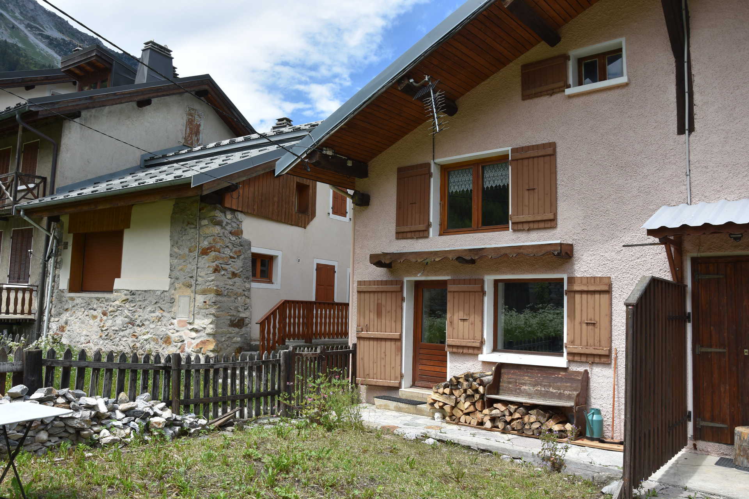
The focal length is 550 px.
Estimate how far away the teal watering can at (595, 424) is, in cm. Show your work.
Edges: (593, 407), (593, 440)
Real size ≈ 38.5 cm
Apparent size = 440 − 407 = 33 px
Depth = focal length × real size / apparent size = 550 × 38.5 / 33 = 641.7 cm
